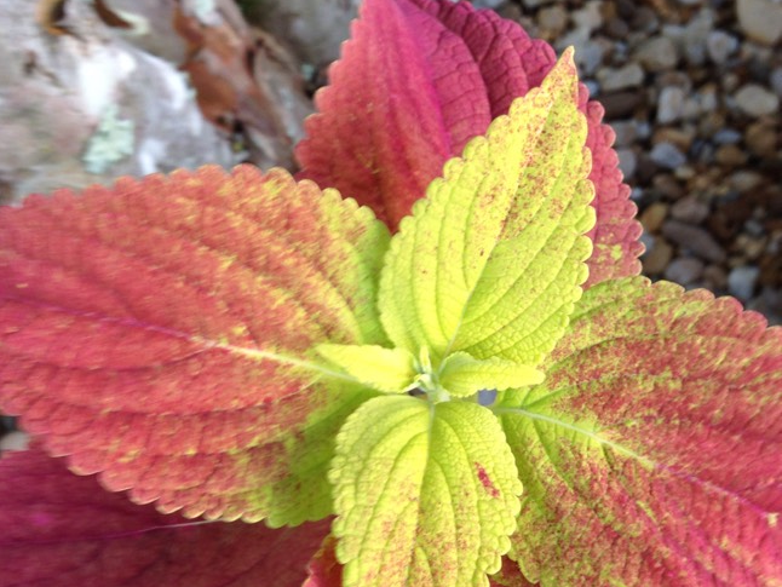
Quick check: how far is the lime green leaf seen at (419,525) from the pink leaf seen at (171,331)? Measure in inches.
A string stretched from the lime green leaf seen at (419,525) to the pink leaf seen at (171,331) would measure 2.2 inches.
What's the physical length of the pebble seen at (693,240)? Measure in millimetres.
At its longest, the pebble seen at (693,240) measures roughly 23 millimetres.
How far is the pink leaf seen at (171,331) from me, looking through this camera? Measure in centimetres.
The distance between the lens and the pink leaf seen at (171,331) is 26.9 centimetres.
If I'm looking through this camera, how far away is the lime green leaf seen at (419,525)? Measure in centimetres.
Along the camera's viewing axis, the lime green leaf seen at (419,525) is 27.1 centimetres out.
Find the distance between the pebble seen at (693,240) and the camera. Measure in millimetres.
In camera coordinates, the pebble seen at (693,240) has a depth of 512 millimetres.
